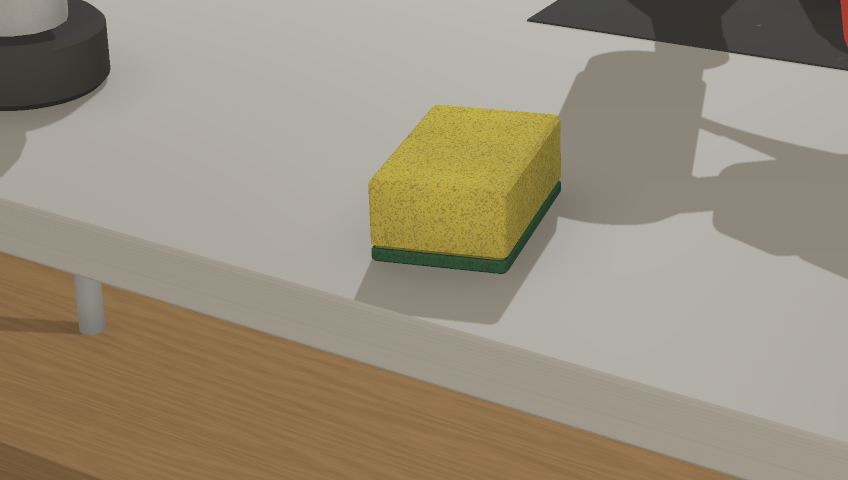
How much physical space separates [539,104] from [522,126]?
132 mm

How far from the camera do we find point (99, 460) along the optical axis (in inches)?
89.33

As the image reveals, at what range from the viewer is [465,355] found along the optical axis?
0.951m

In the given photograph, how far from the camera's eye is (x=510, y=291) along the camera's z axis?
3.222 ft

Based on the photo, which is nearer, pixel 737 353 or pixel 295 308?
pixel 737 353

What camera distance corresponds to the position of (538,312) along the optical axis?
96.3 cm

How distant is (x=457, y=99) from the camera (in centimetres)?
119.0

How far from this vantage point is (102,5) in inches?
53.02

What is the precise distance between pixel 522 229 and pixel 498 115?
0.234 ft

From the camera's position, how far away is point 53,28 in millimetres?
1204

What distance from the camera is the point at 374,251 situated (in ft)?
3.319

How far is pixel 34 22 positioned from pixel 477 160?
11.68 inches

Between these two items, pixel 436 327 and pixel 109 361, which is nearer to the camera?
pixel 436 327

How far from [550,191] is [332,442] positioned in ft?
4.128

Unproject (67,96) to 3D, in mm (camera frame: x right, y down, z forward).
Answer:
(-183, -74, 1199)

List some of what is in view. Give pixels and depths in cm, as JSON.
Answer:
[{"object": "sponge", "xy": [466, 189], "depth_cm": 98.7}]

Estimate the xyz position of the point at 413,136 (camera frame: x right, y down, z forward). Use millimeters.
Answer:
(-5, -46, 1043)

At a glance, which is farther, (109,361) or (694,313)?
(109,361)
